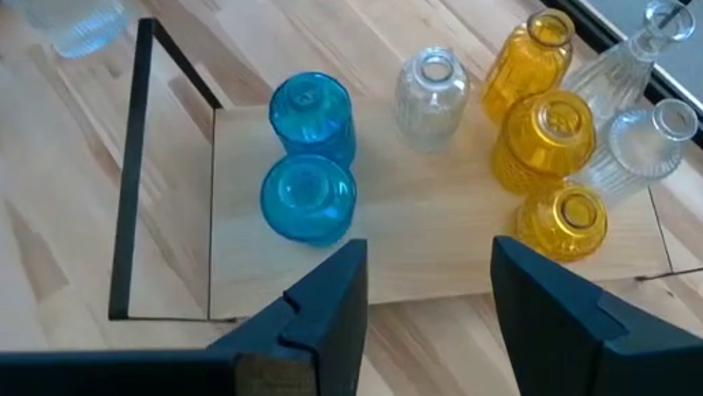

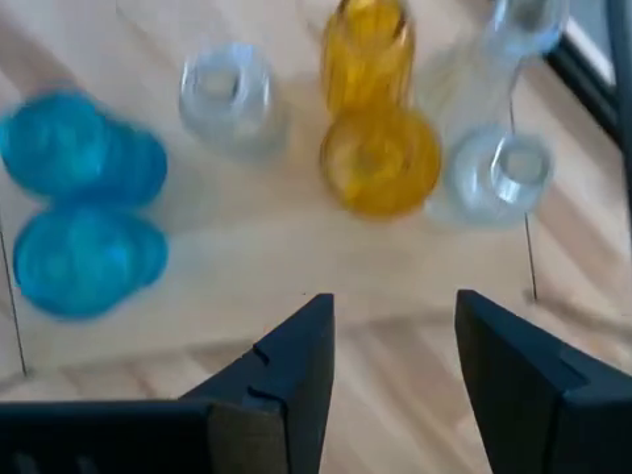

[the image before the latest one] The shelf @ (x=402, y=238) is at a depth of 39.4 centimetres.
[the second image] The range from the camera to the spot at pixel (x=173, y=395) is 39.1 centimetres.
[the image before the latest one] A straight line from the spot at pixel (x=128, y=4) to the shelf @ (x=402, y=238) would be 43.1 centimetres long.
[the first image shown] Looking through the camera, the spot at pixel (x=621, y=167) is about 31.3 centimetres away.
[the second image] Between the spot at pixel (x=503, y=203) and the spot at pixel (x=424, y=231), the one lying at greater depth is the spot at pixel (x=424, y=231).
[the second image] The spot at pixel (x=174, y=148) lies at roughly 34.0 centimetres from the camera.
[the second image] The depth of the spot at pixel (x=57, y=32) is 39.0 centimetres.
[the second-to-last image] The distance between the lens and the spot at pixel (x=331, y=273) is 8.4 centimetres.
